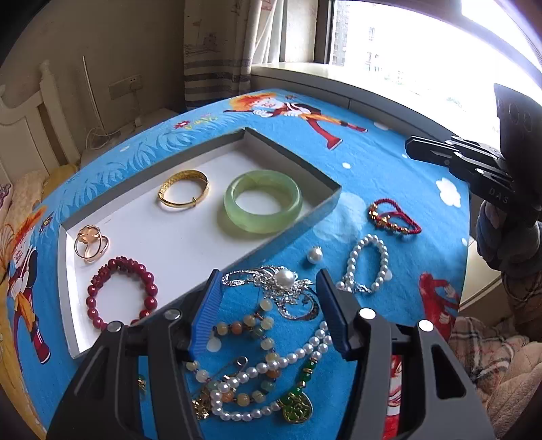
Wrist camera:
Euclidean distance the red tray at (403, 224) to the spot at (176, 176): Not in the image
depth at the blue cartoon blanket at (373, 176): 27 cm
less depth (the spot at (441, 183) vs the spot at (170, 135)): The spot at (441, 183)
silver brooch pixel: (285, 279)
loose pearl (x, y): (314, 255)
